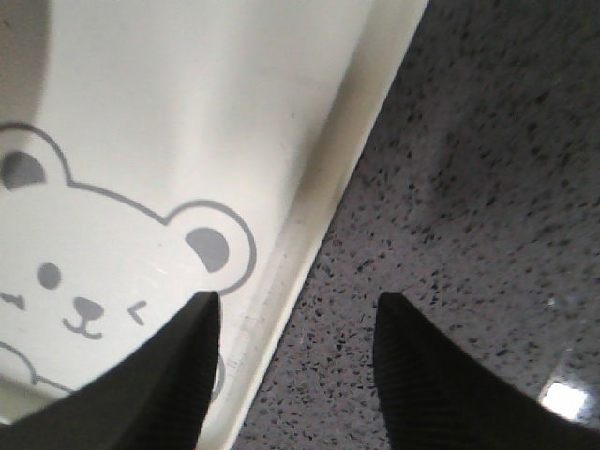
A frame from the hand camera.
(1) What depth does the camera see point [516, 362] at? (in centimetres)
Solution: 16 centimetres
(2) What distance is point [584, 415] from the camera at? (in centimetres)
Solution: 16 centimetres
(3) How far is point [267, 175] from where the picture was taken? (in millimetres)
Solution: 150 millimetres
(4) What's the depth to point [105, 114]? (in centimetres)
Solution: 15 centimetres
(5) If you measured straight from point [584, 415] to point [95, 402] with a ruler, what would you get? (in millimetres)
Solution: 166 millimetres
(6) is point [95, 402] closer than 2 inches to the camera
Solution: nope
